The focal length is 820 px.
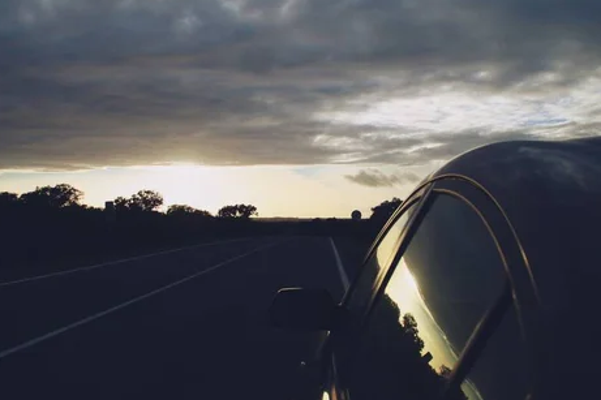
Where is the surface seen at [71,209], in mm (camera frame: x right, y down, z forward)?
(-17275, 688, 61108)

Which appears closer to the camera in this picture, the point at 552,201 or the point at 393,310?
the point at 552,201

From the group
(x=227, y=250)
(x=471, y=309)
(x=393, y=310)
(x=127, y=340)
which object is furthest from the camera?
(x=227, y=250)

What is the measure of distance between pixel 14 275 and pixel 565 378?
24.5 metres

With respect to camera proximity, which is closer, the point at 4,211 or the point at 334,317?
the point at 334,317

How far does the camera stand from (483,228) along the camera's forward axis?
6.57 feet

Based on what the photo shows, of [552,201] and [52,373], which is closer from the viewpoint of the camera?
[552,201]

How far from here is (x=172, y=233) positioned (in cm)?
6837

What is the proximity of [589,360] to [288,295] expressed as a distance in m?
2.31

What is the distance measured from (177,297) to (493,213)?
1676 cm

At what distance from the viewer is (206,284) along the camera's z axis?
21956 millimetres

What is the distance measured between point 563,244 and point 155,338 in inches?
429

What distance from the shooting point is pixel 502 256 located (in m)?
1.73

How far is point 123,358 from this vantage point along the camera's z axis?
398 inches

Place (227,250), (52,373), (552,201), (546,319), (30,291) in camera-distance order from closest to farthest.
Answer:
(546,319) < (552,201) < (52,373) < (30,291) < (227,250)

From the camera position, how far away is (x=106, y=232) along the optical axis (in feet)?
170

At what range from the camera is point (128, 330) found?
12742mm

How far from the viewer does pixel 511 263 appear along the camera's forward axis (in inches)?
65.5

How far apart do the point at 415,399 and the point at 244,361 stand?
8.12 meters

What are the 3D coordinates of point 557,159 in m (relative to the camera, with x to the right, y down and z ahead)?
(0.61, -0.10, 1.97)

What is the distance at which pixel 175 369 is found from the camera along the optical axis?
9511 mm

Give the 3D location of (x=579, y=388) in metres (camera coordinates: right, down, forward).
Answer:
(0.46, 0.31, 1.35)

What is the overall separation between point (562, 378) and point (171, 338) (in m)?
11.0
